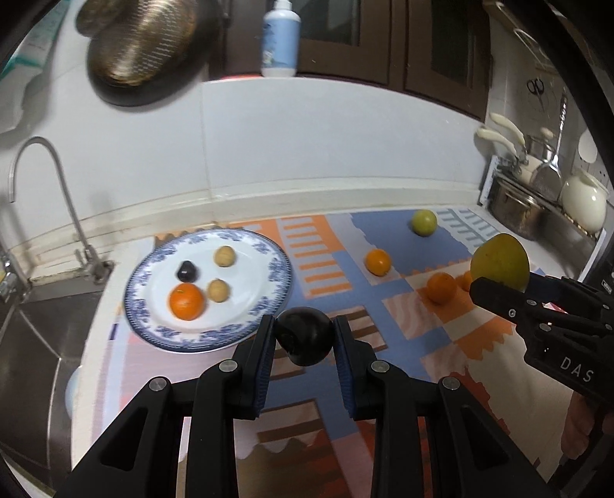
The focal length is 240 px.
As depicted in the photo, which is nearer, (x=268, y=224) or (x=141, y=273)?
(x=141, y=273)

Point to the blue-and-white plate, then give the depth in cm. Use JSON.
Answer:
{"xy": [268, 285], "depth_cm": 26.8}

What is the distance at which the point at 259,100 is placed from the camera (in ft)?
1.03

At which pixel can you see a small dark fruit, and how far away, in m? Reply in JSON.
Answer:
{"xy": [187, 270], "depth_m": 0.263}

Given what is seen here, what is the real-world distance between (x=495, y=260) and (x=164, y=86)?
0.42 metres

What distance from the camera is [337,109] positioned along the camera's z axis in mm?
356

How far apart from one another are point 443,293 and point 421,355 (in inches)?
3.37

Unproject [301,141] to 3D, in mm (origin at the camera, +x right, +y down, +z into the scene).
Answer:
(-9, -183, 376)

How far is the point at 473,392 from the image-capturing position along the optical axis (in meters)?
0.16

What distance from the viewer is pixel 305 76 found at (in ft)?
1.17

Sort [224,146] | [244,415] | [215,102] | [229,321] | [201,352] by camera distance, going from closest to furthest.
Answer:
[244,415]
[201,352]
[229,321]
[215,102]
[224,146]

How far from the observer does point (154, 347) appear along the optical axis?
7.61 inches

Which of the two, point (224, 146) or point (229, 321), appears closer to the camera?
point (229, 321)

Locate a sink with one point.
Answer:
[31,347]

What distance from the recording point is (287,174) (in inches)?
15.97

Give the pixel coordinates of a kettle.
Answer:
(584,200)

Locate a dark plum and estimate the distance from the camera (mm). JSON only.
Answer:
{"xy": [305, 335], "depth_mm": 98}

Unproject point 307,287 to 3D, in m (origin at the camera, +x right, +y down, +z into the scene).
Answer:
(0.001, 0.046, 0.280)

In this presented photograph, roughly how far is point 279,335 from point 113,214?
420 millimetres

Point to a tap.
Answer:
(68,195)

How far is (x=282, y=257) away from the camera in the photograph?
11.97 inches

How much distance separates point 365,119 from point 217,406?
0.45 m

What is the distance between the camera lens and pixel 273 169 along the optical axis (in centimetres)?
39.2
